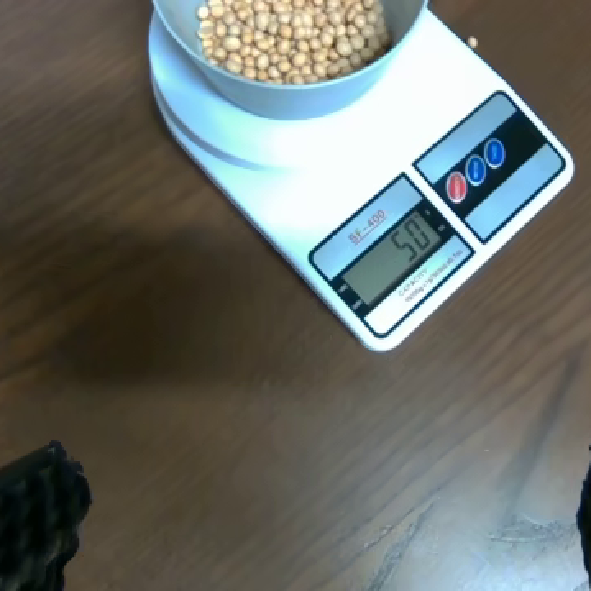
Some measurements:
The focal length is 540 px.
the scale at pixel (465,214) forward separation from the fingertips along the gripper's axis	0.194 meters
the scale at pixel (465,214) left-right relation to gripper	right
